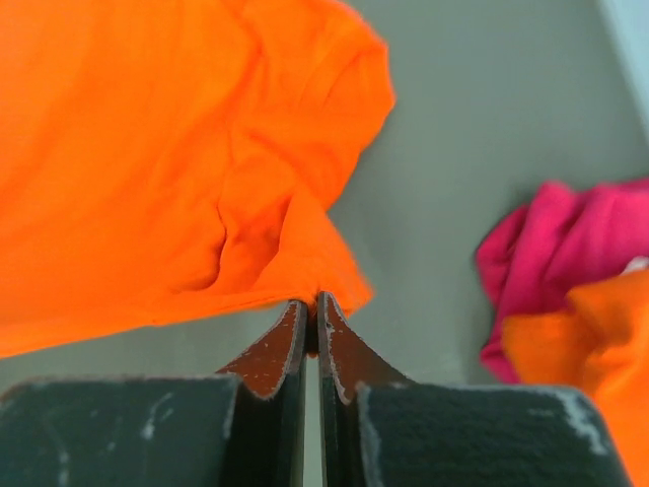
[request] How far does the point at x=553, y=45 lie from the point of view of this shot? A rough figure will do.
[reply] I'd estimate 0.38 meters.
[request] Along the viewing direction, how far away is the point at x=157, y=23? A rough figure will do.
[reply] 0.34 meters.
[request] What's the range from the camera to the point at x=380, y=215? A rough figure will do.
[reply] Around 0.34 meters.
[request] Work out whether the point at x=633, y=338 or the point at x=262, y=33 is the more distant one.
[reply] The point at x=262, y=33 is the farther one.
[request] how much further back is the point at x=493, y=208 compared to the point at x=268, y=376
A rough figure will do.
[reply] Around 0.28 meters deeper.
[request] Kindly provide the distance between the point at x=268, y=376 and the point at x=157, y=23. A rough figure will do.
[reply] Looks like 0.37 meters.
